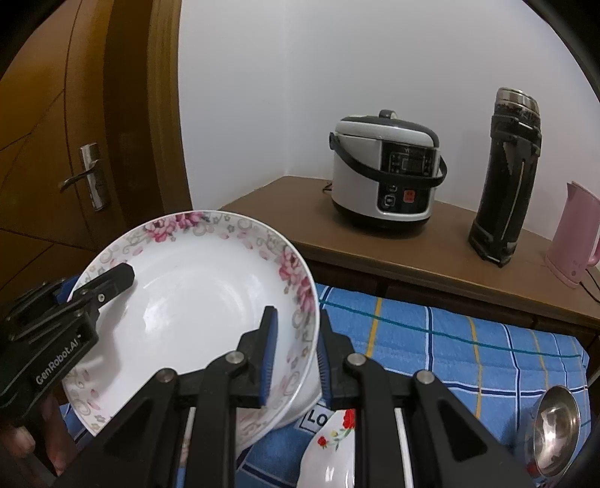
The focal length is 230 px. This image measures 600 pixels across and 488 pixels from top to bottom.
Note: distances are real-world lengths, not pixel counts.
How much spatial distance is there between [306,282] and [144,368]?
4.72 inches

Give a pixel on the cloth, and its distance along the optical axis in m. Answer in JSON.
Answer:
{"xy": [468, 357], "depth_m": 0.216}

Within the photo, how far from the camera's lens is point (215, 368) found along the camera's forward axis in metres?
0.069

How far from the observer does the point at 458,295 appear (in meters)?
0.302

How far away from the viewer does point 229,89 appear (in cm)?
39.7

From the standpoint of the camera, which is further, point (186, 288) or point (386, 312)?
point (386, 312)

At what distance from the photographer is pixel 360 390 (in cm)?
6.3

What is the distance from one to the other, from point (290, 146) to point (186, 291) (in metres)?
0.672

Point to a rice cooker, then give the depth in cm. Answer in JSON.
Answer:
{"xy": [386, 173], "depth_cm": 31.9}

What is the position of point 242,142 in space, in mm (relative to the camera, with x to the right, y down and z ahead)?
(-124, -283, 506)

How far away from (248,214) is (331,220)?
17.3 cm

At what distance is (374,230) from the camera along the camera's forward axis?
41.1 centimetres

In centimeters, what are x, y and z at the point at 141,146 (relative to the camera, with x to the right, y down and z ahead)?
(-26.4, -19.3, 30.2)

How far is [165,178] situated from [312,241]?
28.1 centimetres

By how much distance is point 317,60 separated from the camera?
0.498 m

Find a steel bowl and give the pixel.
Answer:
[554, 436]

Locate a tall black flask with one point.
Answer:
(506, 176)

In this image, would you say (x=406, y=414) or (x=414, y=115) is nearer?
(x=406, y=414)

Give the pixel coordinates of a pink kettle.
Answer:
[573,237]

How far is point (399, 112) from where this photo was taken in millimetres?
502

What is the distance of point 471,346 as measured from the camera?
229 mm

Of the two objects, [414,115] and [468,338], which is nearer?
[468,338]
